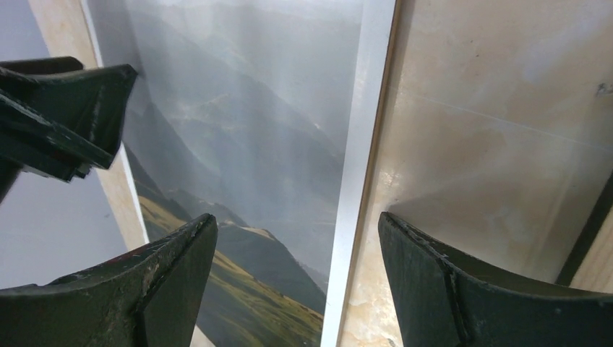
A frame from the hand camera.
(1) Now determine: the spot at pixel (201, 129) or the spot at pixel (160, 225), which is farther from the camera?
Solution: The spot at pixel (160, 225).
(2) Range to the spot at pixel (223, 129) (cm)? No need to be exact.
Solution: 21 centimetres.
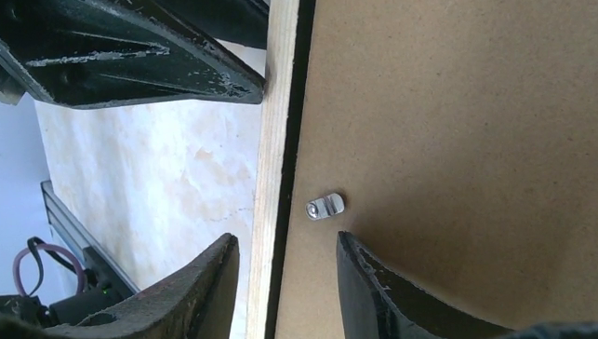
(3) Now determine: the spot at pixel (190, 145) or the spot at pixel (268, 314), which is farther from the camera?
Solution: The spot at pixel (190, 145).
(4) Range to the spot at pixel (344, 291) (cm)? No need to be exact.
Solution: 12 centimetres.
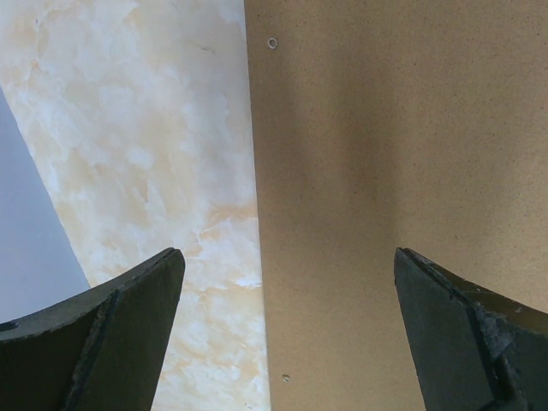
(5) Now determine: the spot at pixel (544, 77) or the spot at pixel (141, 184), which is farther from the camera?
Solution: The spot at pixel (141, 184).
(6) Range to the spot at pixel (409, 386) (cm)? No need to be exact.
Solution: 20 centimetres.
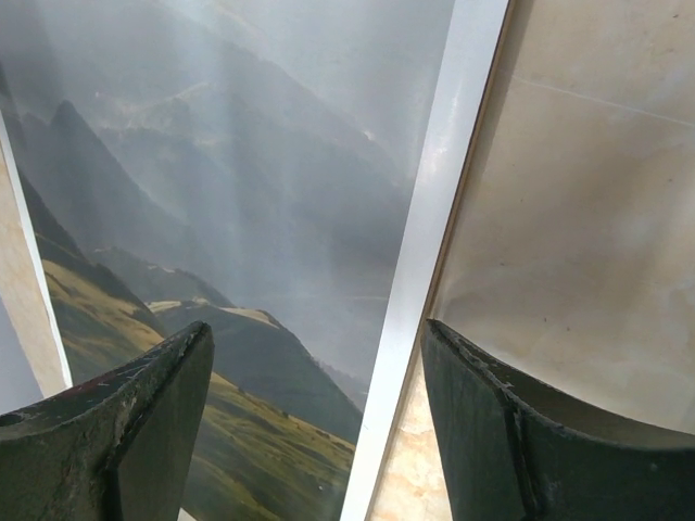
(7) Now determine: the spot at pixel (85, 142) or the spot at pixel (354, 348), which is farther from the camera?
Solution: The spot at pixel (85, 142).
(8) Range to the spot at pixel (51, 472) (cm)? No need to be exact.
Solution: 6 centimetres.
